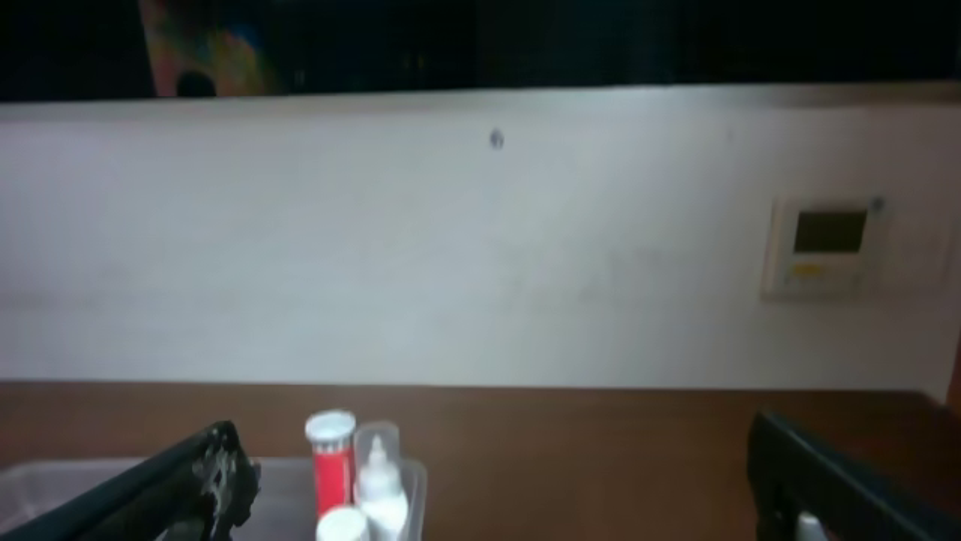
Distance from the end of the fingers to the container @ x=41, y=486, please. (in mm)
~449 mm

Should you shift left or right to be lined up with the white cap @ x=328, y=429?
left

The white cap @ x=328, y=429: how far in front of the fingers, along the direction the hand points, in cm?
~19.2 cm

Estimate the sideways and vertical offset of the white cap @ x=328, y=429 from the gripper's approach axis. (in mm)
left: 106 mm / down: 174 mm

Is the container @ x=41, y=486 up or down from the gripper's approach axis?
down

